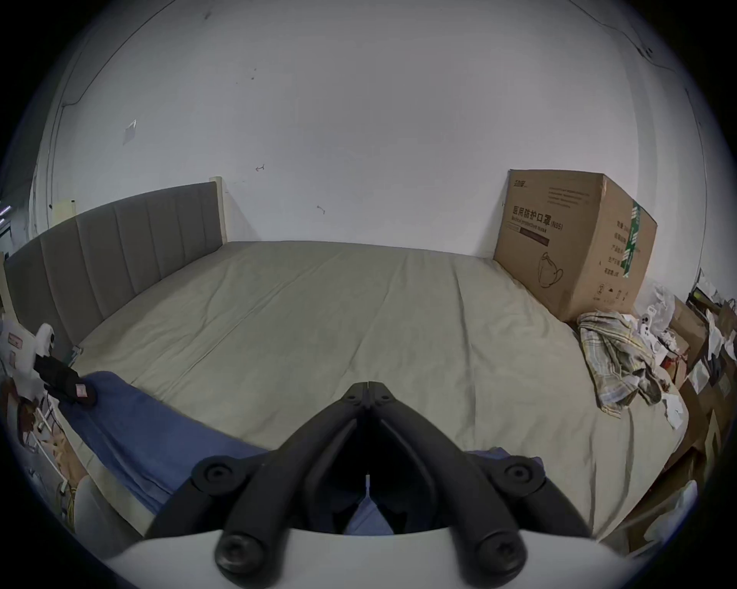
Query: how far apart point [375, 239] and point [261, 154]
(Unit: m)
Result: approx. 0.734 m
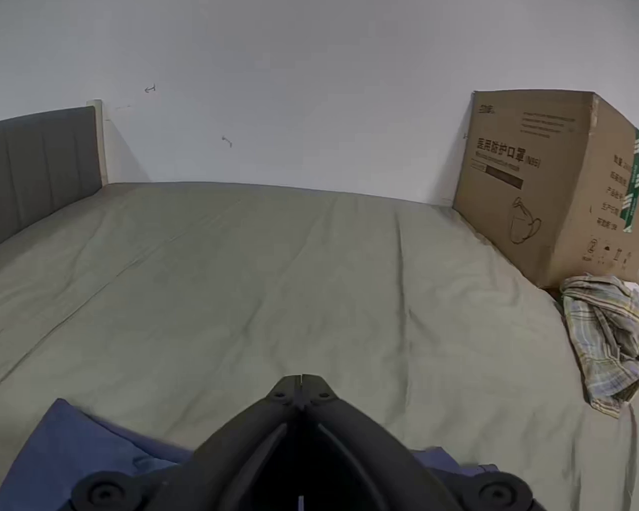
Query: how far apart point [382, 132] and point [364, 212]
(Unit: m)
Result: approx. 0.357 m
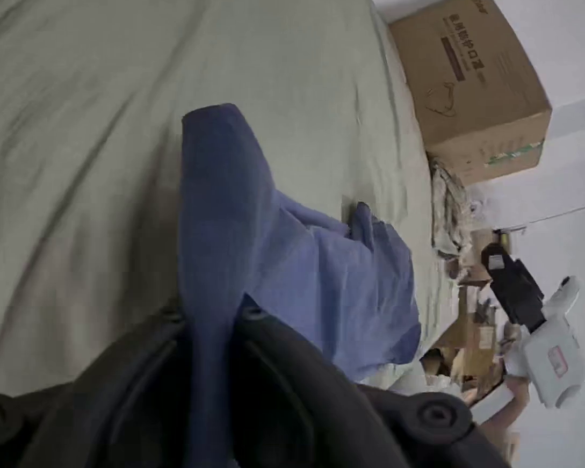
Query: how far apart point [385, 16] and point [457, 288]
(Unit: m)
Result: approx. 1.138 m
